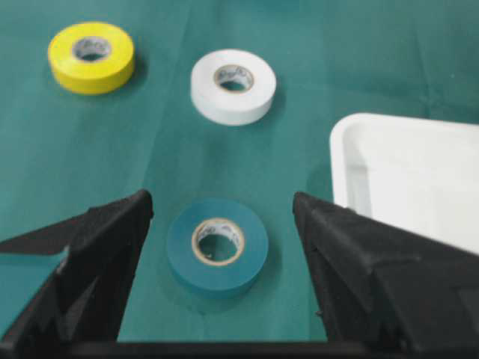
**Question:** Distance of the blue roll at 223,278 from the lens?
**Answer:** Approximately 327 millimetres.

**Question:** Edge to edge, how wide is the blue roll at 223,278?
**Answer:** Approximately 70 millimetres.

